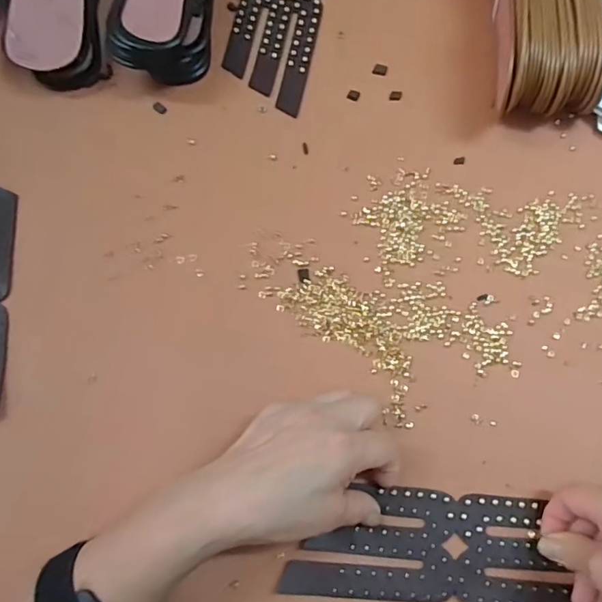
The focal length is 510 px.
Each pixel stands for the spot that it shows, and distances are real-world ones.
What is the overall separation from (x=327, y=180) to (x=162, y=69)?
144 mm

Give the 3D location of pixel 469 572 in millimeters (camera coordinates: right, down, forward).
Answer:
(109, 175, 304)

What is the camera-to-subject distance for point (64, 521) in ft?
1.314

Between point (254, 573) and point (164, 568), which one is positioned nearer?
point (164, 568)

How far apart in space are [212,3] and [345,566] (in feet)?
1.419

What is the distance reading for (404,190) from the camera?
1.310 feet

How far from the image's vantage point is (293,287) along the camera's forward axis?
1.244ft

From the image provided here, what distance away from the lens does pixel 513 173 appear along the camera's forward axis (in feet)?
1.300

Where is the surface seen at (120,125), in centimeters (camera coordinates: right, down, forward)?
(-13.2, -13.0, 42.4)

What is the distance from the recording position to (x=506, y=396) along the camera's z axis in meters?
0.342

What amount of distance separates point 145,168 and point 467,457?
31.7 centimetres

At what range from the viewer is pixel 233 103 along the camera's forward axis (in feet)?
1.401

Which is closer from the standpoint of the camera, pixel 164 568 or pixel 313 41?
pixel 164 568

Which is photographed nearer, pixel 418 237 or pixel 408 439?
pixel 408 439

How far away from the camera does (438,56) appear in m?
0.438

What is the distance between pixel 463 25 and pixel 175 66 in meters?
0.240

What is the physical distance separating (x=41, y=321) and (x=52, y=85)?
18.3cm

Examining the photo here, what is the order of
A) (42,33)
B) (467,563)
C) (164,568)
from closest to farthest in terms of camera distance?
(164,568)
(467,563)
(42,33)

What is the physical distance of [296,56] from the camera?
43.9 centimetres

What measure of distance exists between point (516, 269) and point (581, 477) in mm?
155

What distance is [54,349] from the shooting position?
0.377m

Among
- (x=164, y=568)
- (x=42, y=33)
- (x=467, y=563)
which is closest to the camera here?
(x=164, y=568)

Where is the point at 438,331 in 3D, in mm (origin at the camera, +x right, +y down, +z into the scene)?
(101, 23, 361)
